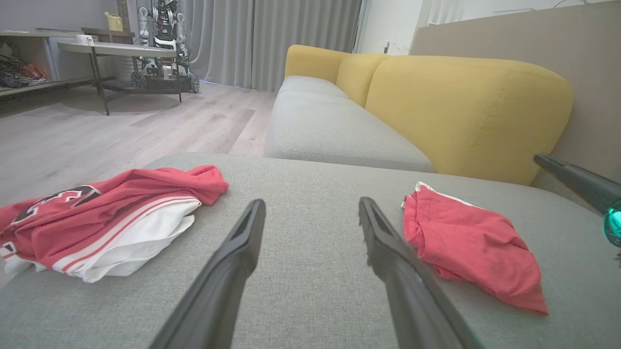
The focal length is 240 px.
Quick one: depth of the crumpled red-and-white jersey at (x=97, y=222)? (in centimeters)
Close to 23.9 centimeters.

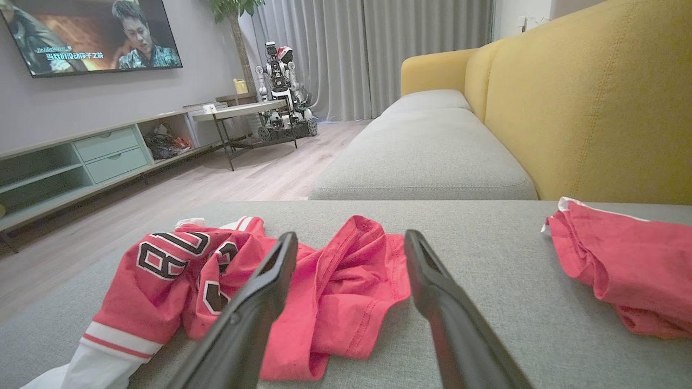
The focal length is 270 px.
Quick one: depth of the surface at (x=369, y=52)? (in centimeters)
Close to 331.0 centimeters.

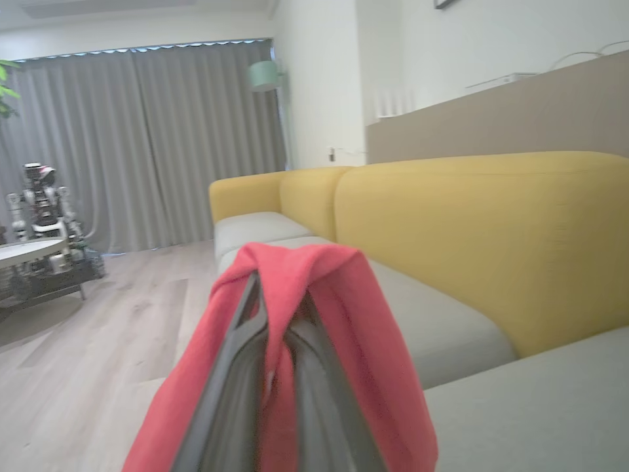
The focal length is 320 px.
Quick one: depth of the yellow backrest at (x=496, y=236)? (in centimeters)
Close to 75.5 centimeters.

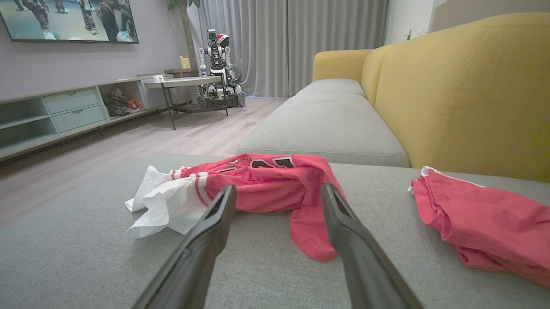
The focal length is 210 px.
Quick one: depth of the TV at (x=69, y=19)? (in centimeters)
Close to 177.8 centimeters.

